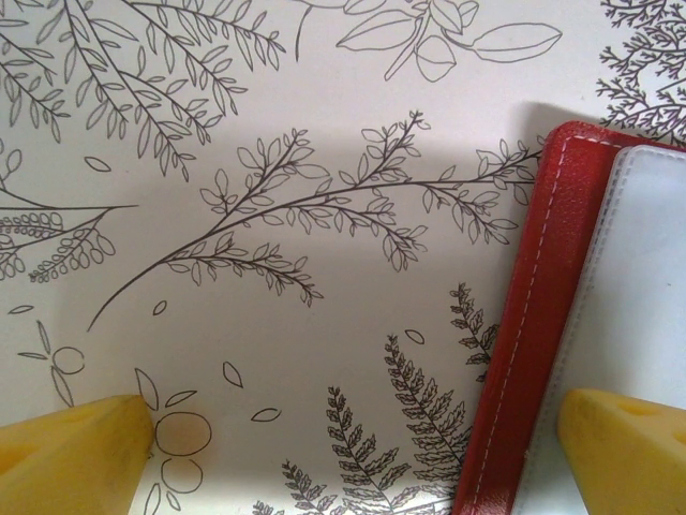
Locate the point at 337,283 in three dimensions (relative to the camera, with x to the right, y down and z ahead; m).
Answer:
(-0.002, 0.006, 0.095)

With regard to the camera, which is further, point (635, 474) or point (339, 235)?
point (339, 235)

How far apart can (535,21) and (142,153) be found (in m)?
0.09

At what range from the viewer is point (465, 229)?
0.10 m

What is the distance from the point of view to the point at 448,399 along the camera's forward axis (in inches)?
3.89

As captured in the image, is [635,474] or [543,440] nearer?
[635,474]

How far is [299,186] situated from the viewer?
0.305 ft

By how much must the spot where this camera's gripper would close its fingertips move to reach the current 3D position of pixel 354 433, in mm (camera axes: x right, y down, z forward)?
(0, 7, 5)

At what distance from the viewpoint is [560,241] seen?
8.9cm

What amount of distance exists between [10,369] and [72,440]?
0.119 feet

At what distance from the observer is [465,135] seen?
0.309ft

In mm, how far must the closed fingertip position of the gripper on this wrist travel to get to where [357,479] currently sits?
19

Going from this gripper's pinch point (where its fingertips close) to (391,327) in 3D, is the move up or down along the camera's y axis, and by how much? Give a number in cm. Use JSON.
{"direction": "up", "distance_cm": 1.8}

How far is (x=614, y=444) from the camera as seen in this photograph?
76 mm

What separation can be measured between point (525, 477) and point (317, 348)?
0.190 feet

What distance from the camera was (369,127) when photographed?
0.304 ft

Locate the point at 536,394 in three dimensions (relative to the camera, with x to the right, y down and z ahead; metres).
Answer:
(0.043, 0.031, 0.094)

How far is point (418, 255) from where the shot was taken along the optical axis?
0.10 m

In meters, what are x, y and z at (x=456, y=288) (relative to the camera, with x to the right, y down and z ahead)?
(0.025, 0.007, 0.097)

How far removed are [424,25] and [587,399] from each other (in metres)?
0.09

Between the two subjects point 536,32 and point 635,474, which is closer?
point 635,474

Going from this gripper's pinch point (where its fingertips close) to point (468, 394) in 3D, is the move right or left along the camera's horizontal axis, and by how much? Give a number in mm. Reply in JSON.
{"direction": "right", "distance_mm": 27}

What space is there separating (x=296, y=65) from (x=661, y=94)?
0.08 metres

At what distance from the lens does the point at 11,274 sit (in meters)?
0.09

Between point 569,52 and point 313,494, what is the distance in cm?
11.9
